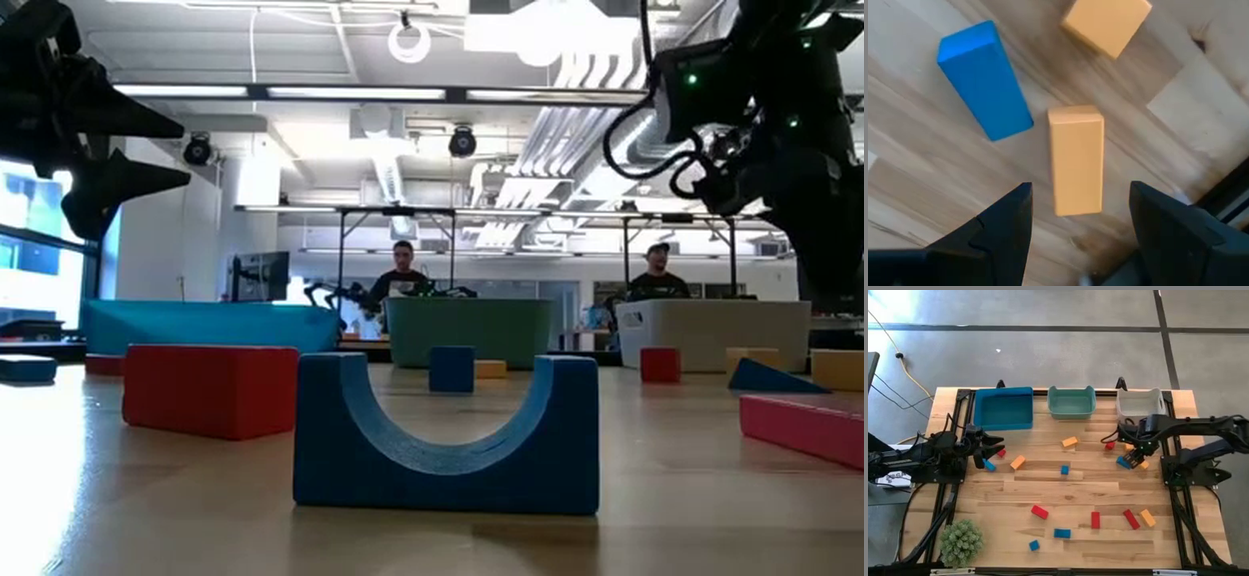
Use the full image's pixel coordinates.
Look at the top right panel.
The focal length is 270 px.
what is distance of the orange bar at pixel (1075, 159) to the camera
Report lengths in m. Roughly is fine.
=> 0.15 m.
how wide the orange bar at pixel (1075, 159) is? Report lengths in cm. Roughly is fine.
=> 3 cm.
